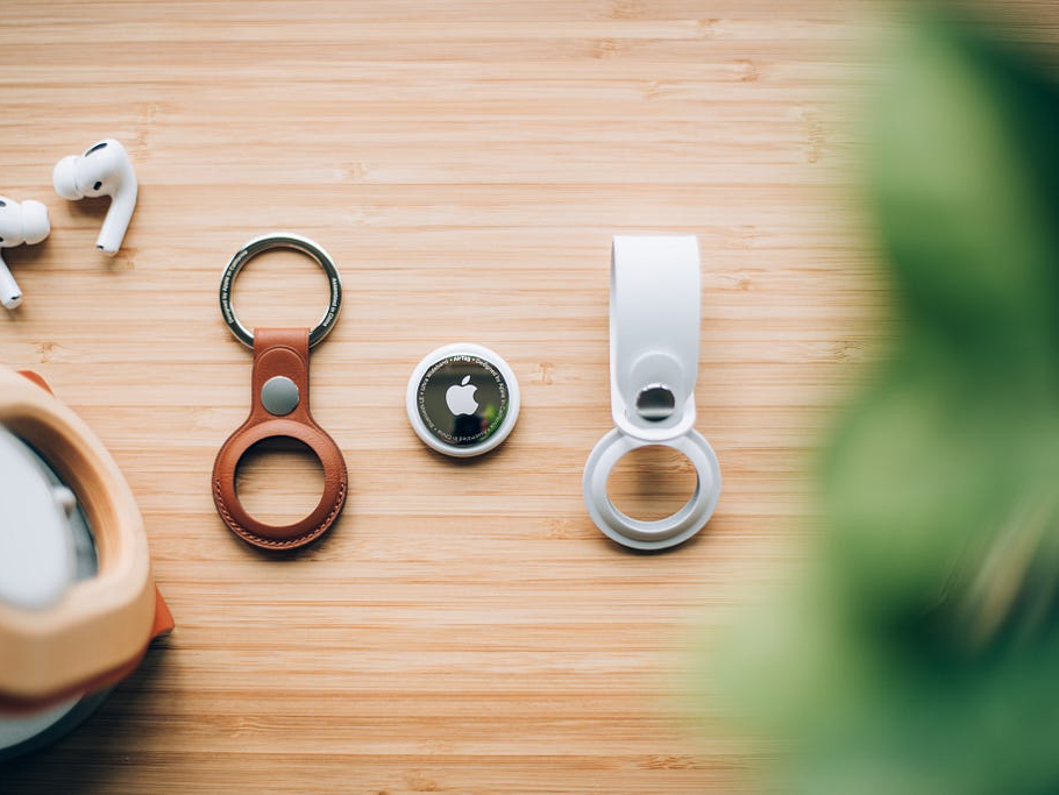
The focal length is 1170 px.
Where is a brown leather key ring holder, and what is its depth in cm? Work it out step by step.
Position in the image: (279, 406)
Opposite edges: (279, 235), (279, 549)
Size in the image = 549 − 235 = 314 px
Real size ≈ 9.1 cm
Distance from the camera = focal length × real size ÷ size in the image = 1170 × 9.1 ÷ 314 = 33.9 cm
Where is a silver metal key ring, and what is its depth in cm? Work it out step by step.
Position in the image: (268, 247)
Opposite edges: (219, 284), (338, 279)
Size in the image = √((338 − 219)² + (284 − 279)²) = 119 px
Real size ≈ 3.5 cm
Distance from the camera = focal length × real size ÷ size in the image = 1170 × 3.5 ÷ 119 = 34.4 cm
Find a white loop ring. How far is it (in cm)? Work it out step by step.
Position in the image: (661, 526)
Opposite edges: (583, 494), (718, 490)
Size in the image = √((718 − 583)² + (494 − 490)²) = 135 px
Real size ≈ 3.8 cm
Distance from the camera = focal length × real size ÷ size in the image = 1170 × 3.8 ÷ 135 = 32.9 cm
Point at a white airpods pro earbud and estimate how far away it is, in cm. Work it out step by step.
Position in the image: (101, 182)
Opposite edges: (86, 150), (119, 249)
Size in the image = √((119 − 86)² + (249 − 150)²) = 104 px
Real size ≈ 3.0 cm
Distance from the camera = focal length × real size ÷ size in the image = 1170 × 3.0 ÷ 104 = 33.8 cm
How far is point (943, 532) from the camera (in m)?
0.150
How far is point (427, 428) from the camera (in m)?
0.337
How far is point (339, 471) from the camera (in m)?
0.336
